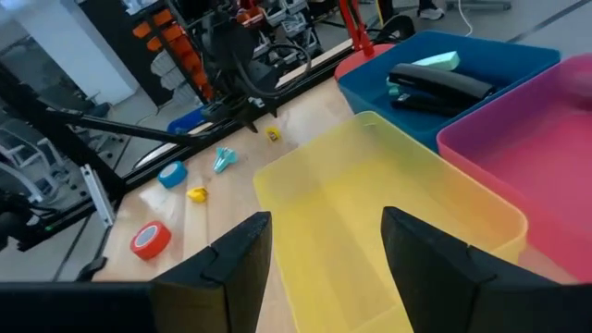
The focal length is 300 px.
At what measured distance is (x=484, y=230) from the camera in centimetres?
26.8

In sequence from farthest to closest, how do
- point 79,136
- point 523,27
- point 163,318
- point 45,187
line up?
point 45,187 > point 523,27 > point 79,136 > point 163,318

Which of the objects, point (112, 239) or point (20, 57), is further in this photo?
point (20, 57)

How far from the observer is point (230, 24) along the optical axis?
1.334ft

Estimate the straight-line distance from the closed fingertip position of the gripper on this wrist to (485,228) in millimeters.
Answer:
224

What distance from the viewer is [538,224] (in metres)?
0.233

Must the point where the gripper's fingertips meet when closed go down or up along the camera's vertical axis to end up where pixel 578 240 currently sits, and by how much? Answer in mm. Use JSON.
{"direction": "down", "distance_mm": 31}

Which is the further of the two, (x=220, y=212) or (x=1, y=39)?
(x=1, y=39)

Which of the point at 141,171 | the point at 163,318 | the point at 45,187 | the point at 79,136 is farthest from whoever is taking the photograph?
the point at 45,187

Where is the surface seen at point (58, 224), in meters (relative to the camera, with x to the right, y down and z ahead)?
(-0.589, 0.139, 0.732)

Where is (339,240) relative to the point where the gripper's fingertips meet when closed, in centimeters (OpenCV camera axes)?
(3.8, 6.5, 24.0)

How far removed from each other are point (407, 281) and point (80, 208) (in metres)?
0.864

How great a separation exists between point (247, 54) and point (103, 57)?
15.341 feet

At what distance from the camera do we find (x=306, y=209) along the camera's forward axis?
0.413 m

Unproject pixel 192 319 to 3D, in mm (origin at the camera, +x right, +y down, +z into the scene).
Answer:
(-16, 23, 45)

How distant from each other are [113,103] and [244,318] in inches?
205.48

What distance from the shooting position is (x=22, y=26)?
3.728 meters

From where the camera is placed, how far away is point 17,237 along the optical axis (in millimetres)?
705

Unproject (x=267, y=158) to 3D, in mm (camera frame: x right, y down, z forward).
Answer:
(-55, -17, 561)

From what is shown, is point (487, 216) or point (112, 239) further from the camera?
point (112, 239)

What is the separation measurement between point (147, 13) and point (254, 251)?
8.870 feet

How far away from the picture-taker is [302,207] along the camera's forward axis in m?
0.418

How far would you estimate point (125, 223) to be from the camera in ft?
2.013

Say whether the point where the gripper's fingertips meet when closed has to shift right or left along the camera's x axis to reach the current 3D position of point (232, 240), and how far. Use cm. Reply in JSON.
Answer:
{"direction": "left", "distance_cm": 2.7}

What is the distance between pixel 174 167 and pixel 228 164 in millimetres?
133

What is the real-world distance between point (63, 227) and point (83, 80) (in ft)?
14.507

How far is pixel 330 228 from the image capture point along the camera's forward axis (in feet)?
1.209
